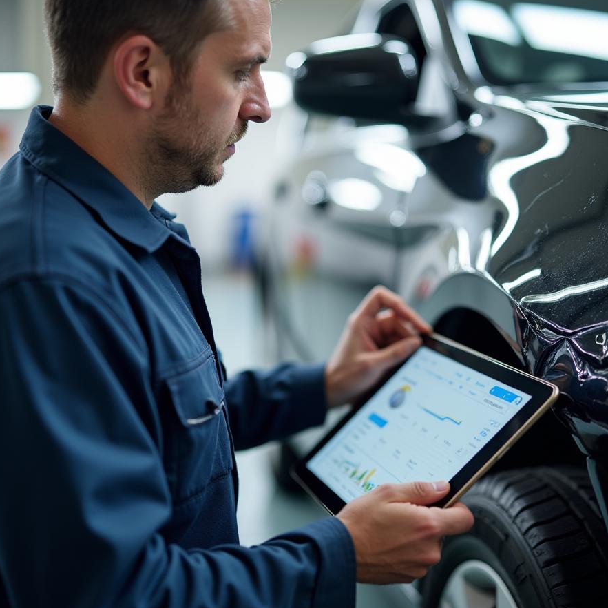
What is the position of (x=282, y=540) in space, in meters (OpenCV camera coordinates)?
(-0.02, 0.26, 0.83)

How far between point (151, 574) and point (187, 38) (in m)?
0.57

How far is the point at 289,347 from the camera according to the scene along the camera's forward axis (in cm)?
231

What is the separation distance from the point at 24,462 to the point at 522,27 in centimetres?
134

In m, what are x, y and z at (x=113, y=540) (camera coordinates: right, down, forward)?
(-0.17, 0.21, 0.67)

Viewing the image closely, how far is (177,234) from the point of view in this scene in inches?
41.5

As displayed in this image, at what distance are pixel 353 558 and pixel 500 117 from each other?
2.46ft

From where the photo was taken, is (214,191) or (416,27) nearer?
(416,27)

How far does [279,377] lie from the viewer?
135cm

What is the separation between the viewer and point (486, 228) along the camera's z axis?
105 centimetres

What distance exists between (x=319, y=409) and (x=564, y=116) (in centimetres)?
63

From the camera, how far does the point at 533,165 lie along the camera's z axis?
1.03 m

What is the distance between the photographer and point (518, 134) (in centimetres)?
112

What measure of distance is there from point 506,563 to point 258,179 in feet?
25.1

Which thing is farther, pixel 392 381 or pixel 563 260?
pixel 392 381

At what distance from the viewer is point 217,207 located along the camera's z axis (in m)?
8.24

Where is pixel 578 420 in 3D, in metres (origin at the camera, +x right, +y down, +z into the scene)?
(0.28, 0.12, 0.79)

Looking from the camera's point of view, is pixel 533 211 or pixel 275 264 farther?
pixel 275 264

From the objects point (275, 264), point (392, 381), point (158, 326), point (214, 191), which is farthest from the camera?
point (214, 191)

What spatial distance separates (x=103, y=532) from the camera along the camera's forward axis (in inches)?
26.4

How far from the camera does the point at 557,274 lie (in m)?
0.86

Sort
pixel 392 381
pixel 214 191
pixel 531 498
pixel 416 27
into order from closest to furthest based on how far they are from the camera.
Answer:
pixel 531 498, pixel 392 381, pixel 416 27, pixel 214 191

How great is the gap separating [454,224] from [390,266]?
0.29m
